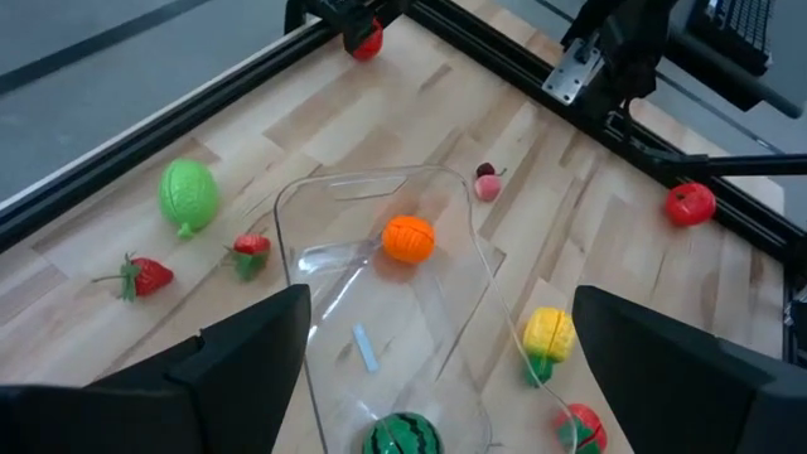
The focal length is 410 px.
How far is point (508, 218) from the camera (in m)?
0.50
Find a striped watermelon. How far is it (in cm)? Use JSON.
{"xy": [401, 434], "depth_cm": 29.5}
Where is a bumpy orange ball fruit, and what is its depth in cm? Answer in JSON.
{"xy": [407, 237], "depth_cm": 39.1}
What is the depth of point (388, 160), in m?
0.49
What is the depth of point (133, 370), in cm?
6.2
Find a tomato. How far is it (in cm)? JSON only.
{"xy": [690, 207], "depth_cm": 55.1}
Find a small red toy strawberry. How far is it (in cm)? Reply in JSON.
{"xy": [146, 276], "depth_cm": 33.2}
